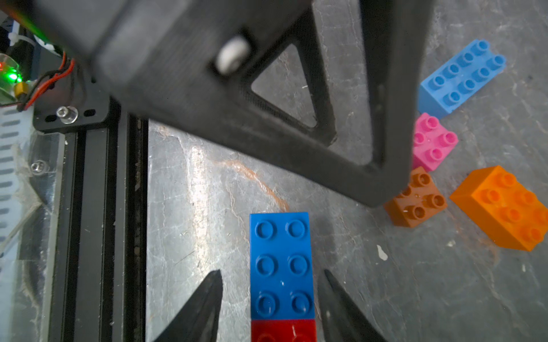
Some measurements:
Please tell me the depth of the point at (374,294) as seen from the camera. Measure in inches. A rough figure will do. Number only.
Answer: 6
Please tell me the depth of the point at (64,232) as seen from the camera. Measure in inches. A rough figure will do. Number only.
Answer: 6
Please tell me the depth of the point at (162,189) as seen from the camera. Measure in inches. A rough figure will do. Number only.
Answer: 7
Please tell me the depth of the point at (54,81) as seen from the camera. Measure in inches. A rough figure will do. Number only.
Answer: 7
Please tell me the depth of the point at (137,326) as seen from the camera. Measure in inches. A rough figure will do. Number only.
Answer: 6
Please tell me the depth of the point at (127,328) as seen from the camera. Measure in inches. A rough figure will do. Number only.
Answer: 6
